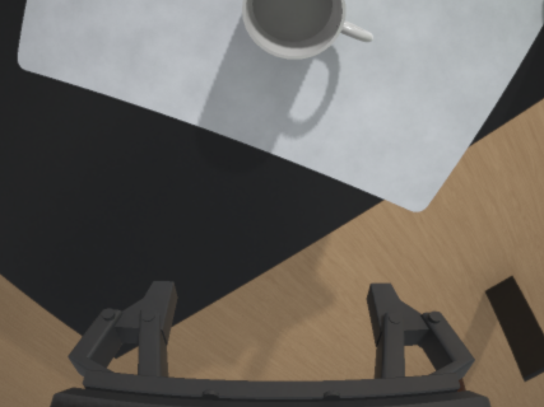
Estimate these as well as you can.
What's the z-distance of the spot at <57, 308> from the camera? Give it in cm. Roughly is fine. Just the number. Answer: 66
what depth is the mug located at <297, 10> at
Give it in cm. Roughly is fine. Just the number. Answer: 39
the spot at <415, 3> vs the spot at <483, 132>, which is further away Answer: spot at <483, 132>
